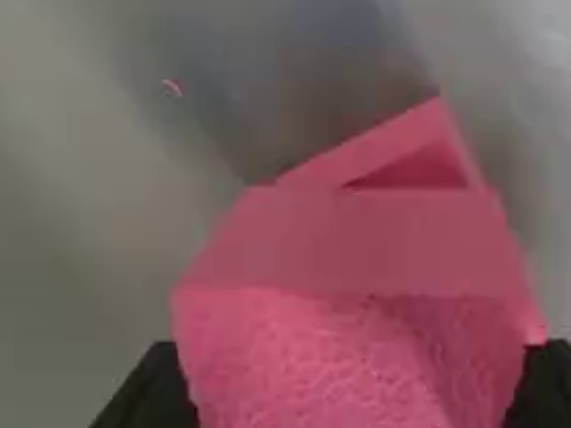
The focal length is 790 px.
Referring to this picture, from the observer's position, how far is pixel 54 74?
0.262 meters

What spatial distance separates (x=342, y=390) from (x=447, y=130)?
123 millimetres

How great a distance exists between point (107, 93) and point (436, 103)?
0.344 feet

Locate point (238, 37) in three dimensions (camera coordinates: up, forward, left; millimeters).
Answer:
(55, 248, 14)

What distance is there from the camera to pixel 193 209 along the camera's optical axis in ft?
0.882

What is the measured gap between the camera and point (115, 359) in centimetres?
29.1

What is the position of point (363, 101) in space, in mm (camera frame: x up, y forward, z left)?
(36, 248, -25)

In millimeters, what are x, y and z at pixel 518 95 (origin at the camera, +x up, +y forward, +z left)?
(37, 238, -73)

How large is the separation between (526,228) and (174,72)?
12.3 centimetres

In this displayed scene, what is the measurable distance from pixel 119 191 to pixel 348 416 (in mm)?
159

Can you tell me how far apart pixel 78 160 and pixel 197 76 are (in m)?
0.049

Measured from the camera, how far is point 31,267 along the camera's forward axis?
28.5 cm

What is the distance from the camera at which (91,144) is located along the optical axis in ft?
0.878

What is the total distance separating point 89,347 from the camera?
0.292 meters

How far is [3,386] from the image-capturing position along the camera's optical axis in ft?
0.991

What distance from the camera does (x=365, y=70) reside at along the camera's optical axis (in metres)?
0.244

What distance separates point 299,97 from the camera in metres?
0.250
